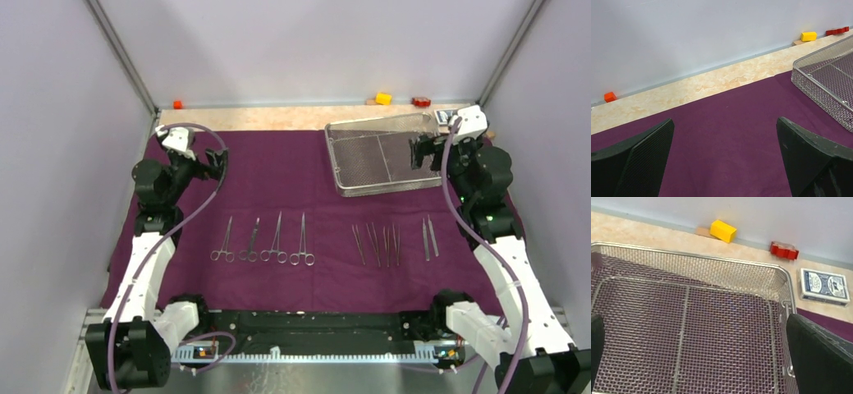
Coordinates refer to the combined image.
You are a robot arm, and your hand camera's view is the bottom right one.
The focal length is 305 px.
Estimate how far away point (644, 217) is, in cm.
67.3
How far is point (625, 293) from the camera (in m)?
0.53
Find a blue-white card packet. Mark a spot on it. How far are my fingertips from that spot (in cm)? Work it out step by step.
Where the fingertips would meet: at (695, 321), depth ≈ 14.9 cm
Blue-white card packet: at (823, 284), depth ≈ 57.7 cm
Ahead = object depth - fingertip depth = 57.7 - 14.9 = 42.8 cm
Right of the fingertips ≈ 23.3 cm
Down from the fingertips ≈ -1.0 cm
Total distance = √(ahead² + right² + down²) = √(42.8² + 23.3² + (-1.0)²) = 48.7 cm
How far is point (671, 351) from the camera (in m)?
0.47
